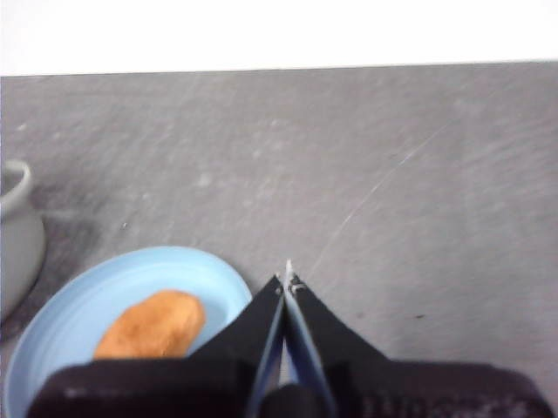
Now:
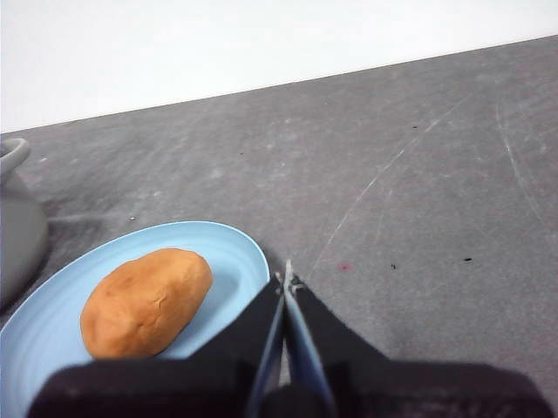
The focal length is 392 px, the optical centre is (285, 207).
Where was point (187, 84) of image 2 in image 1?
[172, 54]
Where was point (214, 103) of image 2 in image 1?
[200, 80]
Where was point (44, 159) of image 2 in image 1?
[24, 127]
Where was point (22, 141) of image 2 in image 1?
[27, 172]
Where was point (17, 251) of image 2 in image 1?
[21, 267]
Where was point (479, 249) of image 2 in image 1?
[427, 307]
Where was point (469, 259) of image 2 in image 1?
[418, 316]
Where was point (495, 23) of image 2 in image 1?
[483, 41]
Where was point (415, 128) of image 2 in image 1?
[393, 157]
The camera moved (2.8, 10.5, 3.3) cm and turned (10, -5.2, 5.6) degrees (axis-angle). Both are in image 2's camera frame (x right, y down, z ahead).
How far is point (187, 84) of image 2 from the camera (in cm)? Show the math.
Match in image 1: (172, 54)
Lens distortion: small
With the camera's turn undone = (172, 54) rotated by (-10, 5.2, -5.6) degrees = (204, 140)
Parallax in y = 140 − 84 = 56 px
Pixels from centre = 140 − 207 = -67 px
Depth = (focal length × move down − pixels from centre × move ahead) ÷ parallax = (392 × 10.5 − (-67) × 3.3) ÷ 56 = (4116 − (-221.1)) ÷ 56 = 4337.1 ÷ 56 = 77.4 cm
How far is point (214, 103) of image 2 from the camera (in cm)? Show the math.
Match in image 1: (200, 80)
Lens distortion: small
With the camera's turn undone = (200, 80) rotated by (-10, 5.2, -5.6) degrees = (231, 160)
Parallax in y = 160 − 103 = 57 px
Pixels from centre = 160 − 207 = -47 px
Depth = (focal length × move down − pixels from centre × move ahead) ÷ parallax = (392 × 10.5 − (-47) × 3.3) ÷ 57 = (4116 − (-155.1)) ÷ 57 = 4271.1 ÷ 57 = 74.9 cm
